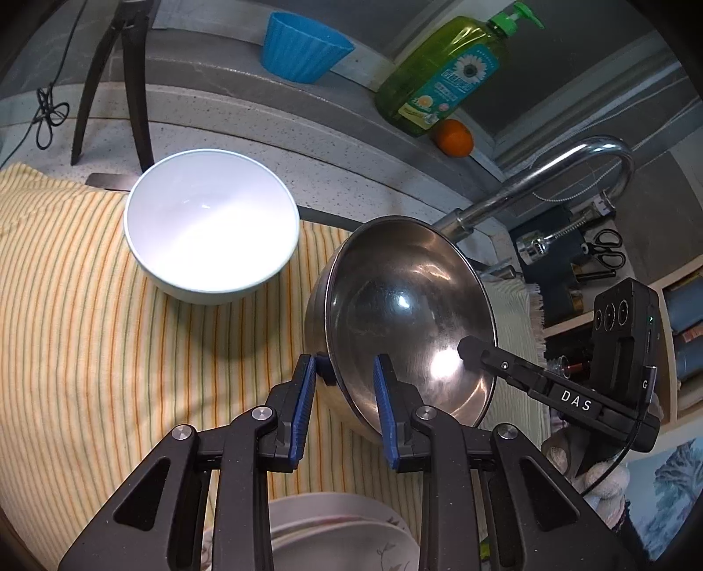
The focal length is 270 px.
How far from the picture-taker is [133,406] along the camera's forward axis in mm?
116

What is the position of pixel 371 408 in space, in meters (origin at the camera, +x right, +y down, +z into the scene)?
(0.014, 0.068, 0.148)

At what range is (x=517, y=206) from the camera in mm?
532

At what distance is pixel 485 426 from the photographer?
0.967 feet

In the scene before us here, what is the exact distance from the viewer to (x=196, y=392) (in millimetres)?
144

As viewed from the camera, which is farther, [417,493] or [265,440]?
[417,493]

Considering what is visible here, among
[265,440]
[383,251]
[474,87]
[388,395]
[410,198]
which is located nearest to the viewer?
[265,440]

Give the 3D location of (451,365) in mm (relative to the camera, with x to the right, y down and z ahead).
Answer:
(79, 55, 188)

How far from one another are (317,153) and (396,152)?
0.376ft

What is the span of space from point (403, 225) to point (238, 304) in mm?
126

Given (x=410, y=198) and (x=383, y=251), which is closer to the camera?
(x=383, y=251)

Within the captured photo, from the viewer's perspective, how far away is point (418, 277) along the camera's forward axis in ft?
0.637

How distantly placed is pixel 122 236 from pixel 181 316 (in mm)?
80

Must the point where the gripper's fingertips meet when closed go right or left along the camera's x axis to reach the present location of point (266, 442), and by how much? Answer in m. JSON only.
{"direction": "left", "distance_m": 0.024}

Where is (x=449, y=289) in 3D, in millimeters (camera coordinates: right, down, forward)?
(80, -2, 199)

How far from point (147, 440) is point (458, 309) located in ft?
0.783

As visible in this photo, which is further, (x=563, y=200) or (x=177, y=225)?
(x=563, y=200)

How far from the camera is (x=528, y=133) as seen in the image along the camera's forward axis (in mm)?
460

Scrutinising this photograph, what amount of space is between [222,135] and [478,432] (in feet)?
1.192

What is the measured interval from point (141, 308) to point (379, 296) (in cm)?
16.4

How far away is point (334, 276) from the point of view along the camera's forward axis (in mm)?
122

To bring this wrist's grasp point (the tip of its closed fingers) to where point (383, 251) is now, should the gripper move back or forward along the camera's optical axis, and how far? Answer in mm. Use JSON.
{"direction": "forward", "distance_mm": 47}

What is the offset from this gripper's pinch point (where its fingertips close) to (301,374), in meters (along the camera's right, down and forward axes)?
(-0.018, -0.002, -0.028)

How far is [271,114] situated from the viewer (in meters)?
0.260

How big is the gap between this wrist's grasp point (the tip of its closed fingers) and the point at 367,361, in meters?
0.038

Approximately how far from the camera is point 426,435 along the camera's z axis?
0.233ft

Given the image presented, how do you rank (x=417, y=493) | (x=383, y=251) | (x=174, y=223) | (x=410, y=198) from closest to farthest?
(x=174, y=223) < (x=383, y=251) < (x=417, y=493) < (x=410, y=198)
